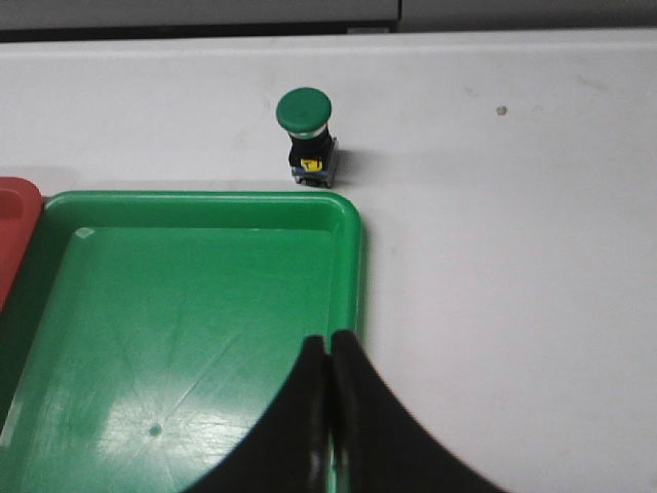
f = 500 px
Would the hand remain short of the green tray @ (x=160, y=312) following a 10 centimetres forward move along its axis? Yes.
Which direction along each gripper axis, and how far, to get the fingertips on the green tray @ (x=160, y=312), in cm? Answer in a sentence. The gripper should go 12.3 centimetres to the left, 11.0 centimetres down and 22.4 centimetres forward.
